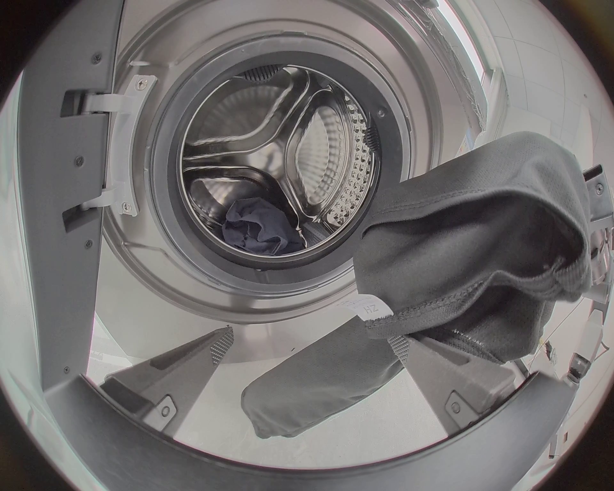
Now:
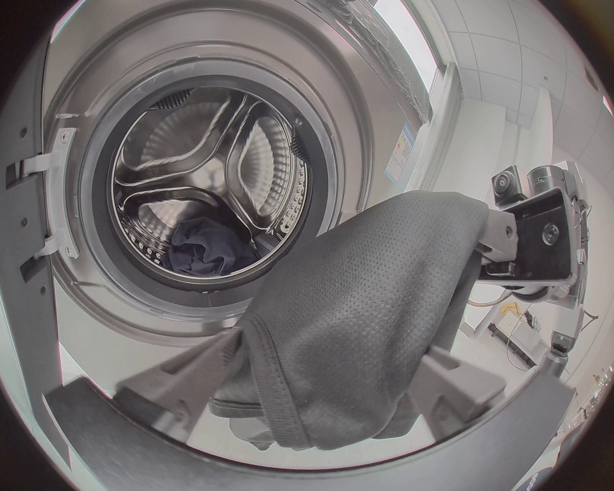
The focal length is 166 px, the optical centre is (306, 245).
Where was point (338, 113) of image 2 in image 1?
[415, 111]
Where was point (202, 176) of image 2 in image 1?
[257, 158]
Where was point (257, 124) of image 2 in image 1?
[317, 112]
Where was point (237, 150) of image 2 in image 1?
[297, 136]
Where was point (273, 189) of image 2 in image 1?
[323, 180]
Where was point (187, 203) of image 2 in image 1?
[240, 183]
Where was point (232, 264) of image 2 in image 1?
[284, 246]
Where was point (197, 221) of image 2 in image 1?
[252, 200]
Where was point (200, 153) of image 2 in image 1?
[260, 135]
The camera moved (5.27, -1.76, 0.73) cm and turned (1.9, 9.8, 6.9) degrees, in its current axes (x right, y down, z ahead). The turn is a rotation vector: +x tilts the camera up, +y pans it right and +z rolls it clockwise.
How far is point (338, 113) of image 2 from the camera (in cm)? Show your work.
Same point in image 1: (415, 111)
Lens distortion: too large to triangulate
Depth ≈ 17.4 cm
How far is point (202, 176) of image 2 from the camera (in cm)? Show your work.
Same point in image 1: (257, 158)
Lens distortion: too large to triangulate
Depth ≈ 34.7 cm
